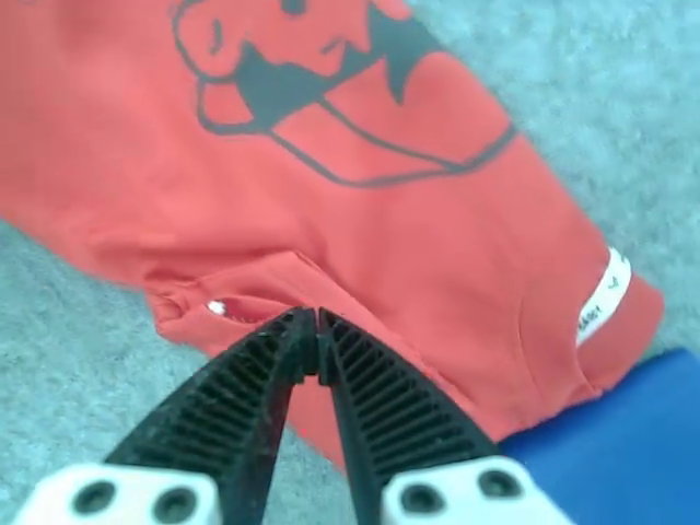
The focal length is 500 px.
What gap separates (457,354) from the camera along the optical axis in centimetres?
19.6

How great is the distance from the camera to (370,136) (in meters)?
0.181

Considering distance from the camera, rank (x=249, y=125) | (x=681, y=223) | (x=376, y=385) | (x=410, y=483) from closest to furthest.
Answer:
1. (x=410, y=483)
2. (x=376, y=385)
3. (x=249, y=125)
4. (x=681, y=223)

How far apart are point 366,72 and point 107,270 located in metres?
0.118

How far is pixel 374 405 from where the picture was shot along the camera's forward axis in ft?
0.317

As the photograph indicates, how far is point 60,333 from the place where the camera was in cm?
20.2

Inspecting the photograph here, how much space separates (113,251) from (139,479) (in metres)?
0.121

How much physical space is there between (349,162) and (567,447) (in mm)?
149

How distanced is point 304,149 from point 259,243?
3.8cm

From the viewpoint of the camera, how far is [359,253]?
0.190 m

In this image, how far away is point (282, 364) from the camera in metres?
0.111

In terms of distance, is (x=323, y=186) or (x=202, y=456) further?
(x=323, y=186)

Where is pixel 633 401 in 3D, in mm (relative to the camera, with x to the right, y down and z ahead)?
(123, 61, 211)

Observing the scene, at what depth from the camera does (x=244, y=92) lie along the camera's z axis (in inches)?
6.95

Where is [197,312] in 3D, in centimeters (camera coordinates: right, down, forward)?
(-5.5, 2.0, 18.7)

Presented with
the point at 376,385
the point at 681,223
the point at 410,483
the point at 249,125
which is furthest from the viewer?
the point at 681,223

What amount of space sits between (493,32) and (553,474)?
0.577 ft

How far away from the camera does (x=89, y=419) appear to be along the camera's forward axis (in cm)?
21.5

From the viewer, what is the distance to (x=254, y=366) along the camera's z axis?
0.355 feet

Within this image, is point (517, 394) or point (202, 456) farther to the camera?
point (517, 394)

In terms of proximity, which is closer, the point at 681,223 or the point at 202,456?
the point at 202,456

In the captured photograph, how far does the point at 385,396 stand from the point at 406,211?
100mm

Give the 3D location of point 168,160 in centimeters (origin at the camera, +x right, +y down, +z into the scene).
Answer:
(-6.2, -3.5, 17.7)
